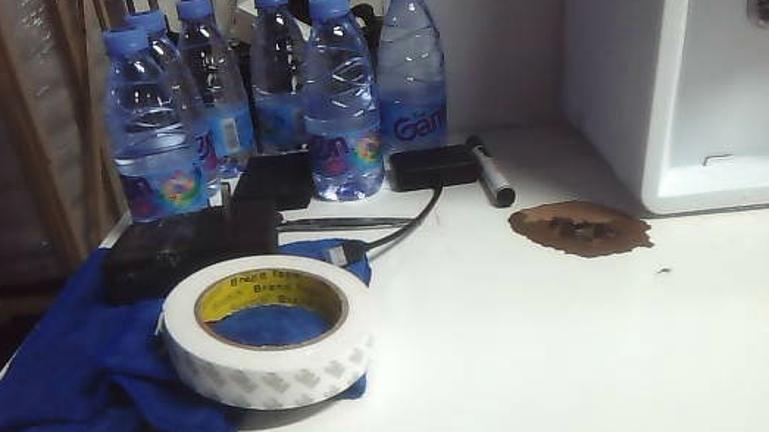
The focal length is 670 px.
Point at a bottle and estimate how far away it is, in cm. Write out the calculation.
Position in the image: (149, 134)
Endpoints: (108, 132), (180, 113)
Span in the image = √((180 - 108)² + (132 - 113)²) = 74 px
True span ≈ 5.7 cm
Depth = focal length × true span / span in the image = 670 × 5.7 / 74 = 51.6 cm
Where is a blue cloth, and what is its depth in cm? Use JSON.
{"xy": [90, 385], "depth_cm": 37.2}
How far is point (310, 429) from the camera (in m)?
0.348
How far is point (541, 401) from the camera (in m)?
0.346
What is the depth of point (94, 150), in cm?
197.5
